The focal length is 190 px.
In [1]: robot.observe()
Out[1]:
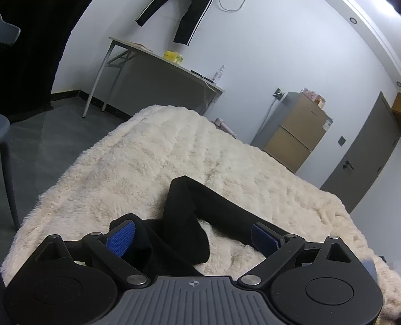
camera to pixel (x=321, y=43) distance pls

Relative to the camera, pixel (x=321, y=43) sits at a depth of 4.4 ft.

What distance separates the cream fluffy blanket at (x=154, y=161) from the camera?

Looking through the camera, the cream fluffy blanket at (x=154, y=161) is about 1.3 ft away.

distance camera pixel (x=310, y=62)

The camera's distance to pixel (x=310, y=62) comes out to 4.7 ft.

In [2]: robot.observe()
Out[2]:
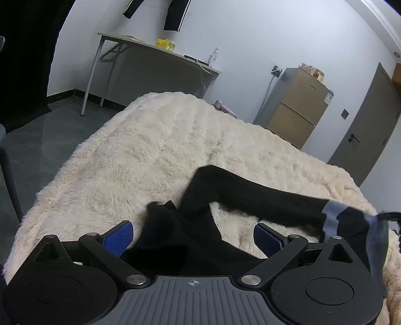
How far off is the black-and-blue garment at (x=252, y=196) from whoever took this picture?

The black-and-blue garment at (x=252, y=196) has a depth from the camera of 1.0 ft.

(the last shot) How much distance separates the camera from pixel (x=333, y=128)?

Measured from the camera, pixel (x=333, y=128) is 5.5 ft away.

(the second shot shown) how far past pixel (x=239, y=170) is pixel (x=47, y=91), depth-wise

Subtracting the depth of pixel (x=239, y=170) from that of pixel (x=47, y=91) gives 2.5 ft.

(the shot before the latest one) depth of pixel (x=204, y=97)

The image puts pixel (x=204, y=97) at a depth of 4.5 ft.

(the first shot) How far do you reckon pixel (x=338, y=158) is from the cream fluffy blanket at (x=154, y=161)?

The distance from pixel (x=338, y=158) to the cream fluffy blanket at (x=154, y=161) is 7.0 ft.

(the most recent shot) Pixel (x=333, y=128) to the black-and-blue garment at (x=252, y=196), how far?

Between pixel (x=333, y=128) and the black-and-blue garment at (x=252, y=196), the distance is 6.3 ft.

